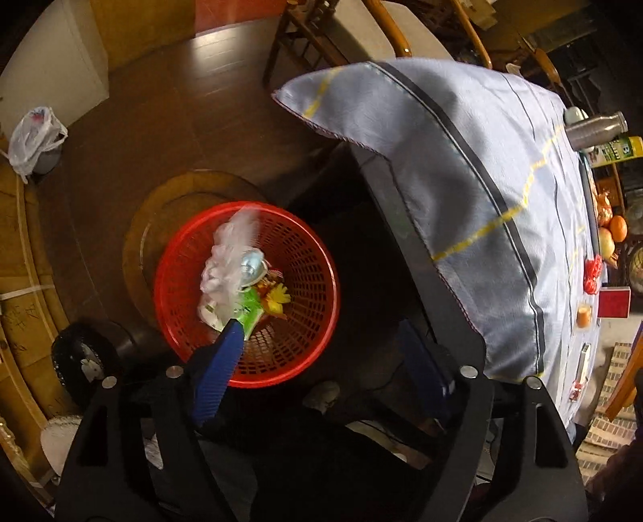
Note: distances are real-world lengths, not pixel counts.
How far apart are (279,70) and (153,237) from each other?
948 mm

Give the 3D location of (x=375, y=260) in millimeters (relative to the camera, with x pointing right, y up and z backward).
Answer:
(208, -11, -953)

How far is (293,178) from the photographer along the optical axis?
859 mm

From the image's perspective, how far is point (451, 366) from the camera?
0.072 m

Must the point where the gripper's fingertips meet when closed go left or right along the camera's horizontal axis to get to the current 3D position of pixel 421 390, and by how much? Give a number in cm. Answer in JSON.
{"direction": "right", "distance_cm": 3.8}

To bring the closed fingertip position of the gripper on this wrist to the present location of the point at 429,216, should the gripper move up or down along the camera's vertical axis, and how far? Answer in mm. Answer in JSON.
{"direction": "up", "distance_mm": 62}

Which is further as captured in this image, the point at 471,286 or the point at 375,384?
the point at 375,384

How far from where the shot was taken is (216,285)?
0.308 m

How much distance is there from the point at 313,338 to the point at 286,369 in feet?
0.169

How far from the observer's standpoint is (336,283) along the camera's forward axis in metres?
0.284

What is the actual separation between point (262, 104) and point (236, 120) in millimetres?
132

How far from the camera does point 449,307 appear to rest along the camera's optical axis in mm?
214

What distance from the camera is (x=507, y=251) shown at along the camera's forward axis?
128 mm

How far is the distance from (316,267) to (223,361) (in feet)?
0.729

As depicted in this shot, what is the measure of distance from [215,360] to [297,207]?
15.12 inches

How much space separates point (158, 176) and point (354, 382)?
42.30 inches

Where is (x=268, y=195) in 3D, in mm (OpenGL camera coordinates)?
(-186, 216, -830)

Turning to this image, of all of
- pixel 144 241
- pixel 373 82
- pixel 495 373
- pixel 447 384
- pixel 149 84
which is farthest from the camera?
pixel 149 84

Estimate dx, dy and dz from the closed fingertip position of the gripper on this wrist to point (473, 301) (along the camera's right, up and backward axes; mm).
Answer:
(104, 4, -16)

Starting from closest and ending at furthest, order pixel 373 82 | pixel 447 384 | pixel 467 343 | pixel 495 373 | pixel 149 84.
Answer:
pixel 447 384, pixel 373 82, pixel 495 373, pixel 467 343, pixel 149 84

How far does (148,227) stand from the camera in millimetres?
366

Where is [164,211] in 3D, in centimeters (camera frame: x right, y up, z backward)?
(-28.7, 8.3, -37.9)

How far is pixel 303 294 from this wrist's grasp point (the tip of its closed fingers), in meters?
0.227

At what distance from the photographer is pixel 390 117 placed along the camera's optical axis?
0.454 ft

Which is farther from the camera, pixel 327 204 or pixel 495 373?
pixel 327 204

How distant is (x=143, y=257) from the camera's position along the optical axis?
0.359m

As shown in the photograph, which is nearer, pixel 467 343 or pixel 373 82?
pixel 373 82
